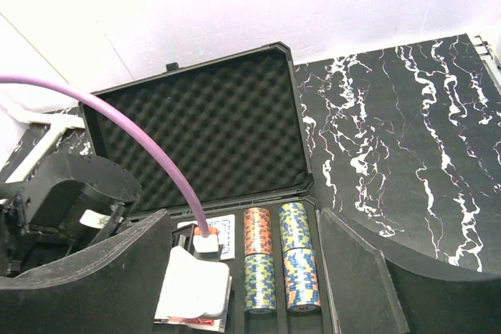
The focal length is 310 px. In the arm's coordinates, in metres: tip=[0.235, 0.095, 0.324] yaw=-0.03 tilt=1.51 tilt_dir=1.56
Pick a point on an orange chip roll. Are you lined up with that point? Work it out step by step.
Orange chip roll: at (256, 215)
Where the gripper would land if lowered straight down: (314, 324)
Error right in the picture ~ -0.058 m
Error up in the picture ~ 0.137 m
Picture right, in the arm's axes = (cos(yaw), sin(yaw)) = (cos(-0.03), sin(-0.03)) = (1.000, -0.030)
Picture up, in the arm's axes = (-sin(yaw), cos(yaw)) = (0.030, 1.000)
Move = error right * picture right + error up * picture up = -0.058 * (1.000, -0.030) + 0.137 * (0.030, 1.000) = (-0.054, 0.139) m
Goal = tip + move = (0.235, 0.095) + (-0.054, 0.139) = (0.181, 0.234) m
Length of the move = sqrt((-0.054)**2 + 0.139**2) = 0.149 m
Lined up (within 0.02 m)? 0.149 >= 0.02, so no
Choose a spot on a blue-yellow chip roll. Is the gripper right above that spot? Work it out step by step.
Blue-yellow chip roll: at (261, 301)
Where the gripper would land if lowered straight down: (314, 324)
Error right in the picture ~ -0.056 m
Error up in the picture ~ 0.022 m
Picture right, in the arm's axes = (cos(yaw), sin(yaw)) = (cos(-0.03), sin(-0.03)) = (1.000, -0.030)
Picture up, in the arm's axes = (-sin(yaw), cos(yaw)) = (0.030, 1.000)
Move = error right * picture right + error up * picture up = -0.056 * (1.000, -0.030) + 0.022 * (0.030, 1.000) = (-0.055, 0.024) m
Goal = tip + move = (0.235, 0.095) + (-0.055, 0.024) = (0.180, 0.119) m
Length of the move = sqrt((-0.055)**2 + 0.024**2) = 0.060 m
Lined up (within 0.02 m)? 0.060 >= 0.02, so no
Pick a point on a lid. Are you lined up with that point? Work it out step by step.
Lid: at (214, 109)
Where the gripper would land if lowered straight down: (314, 324)
Error right in the picture ~ -0.099 m
Error up in the picture ~ 0.283 m
Picture right, in the arm's axes = (cos(yaw), sin(yaw)) = (cos(-0.03), sin(-0.03)) = (1.000, -0.030)
Picture up, in the arm's axes = (-sin(yaw), cos(yaw)) = (0.030, 1.000)
Move = error right * picture right + error up * picture up = -0.099 * (1.000, -0.030) + 0.283 * (0.030, 1.000) = (-0.091, 0.286) m
Goal = tip + move = (0.235, 0.095) + (-0.091, 0.286) = (0.144, 0.381) m
Length of the move = sqrt((-0.091)**2 + 0.286**2) = 0.300 m
Lined up (within 0.02 m)? 0.300 >= 0.02, so no
